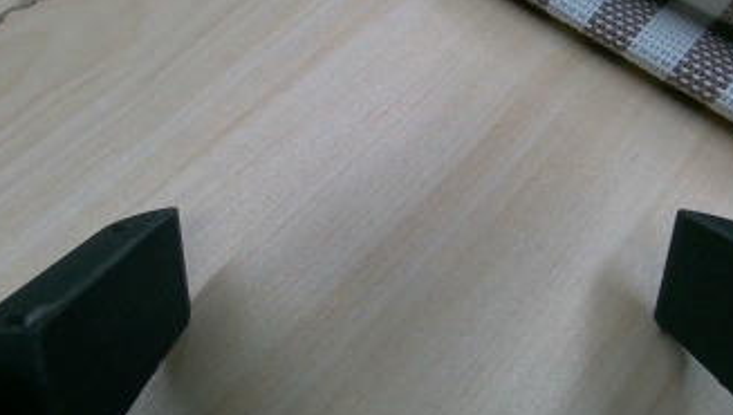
<question>Camera distance of the surface at <476, 386>?</question>
<answer>0.092 metres</answer>
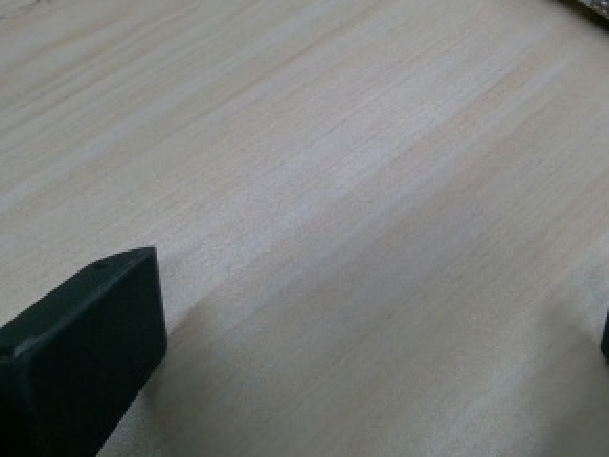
<question>Camera distance of the surface at <436, 405>?</question>
<answer>0.090 metres</answer>
